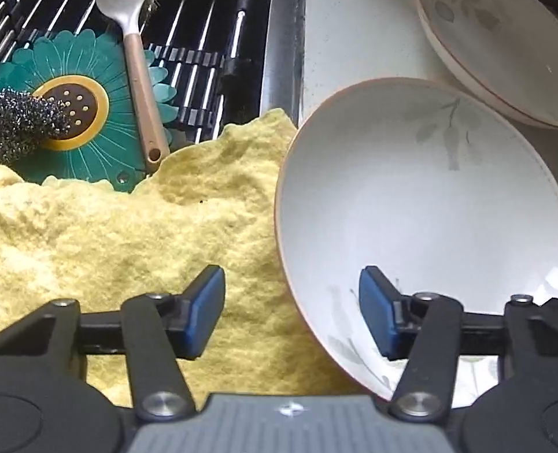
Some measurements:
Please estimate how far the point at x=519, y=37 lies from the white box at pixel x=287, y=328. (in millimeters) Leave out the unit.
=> Not in frame.
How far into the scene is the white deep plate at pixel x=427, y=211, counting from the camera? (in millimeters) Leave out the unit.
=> 245
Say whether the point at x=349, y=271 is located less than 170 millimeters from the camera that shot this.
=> No.
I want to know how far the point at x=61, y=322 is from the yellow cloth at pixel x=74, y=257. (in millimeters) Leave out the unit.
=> 102
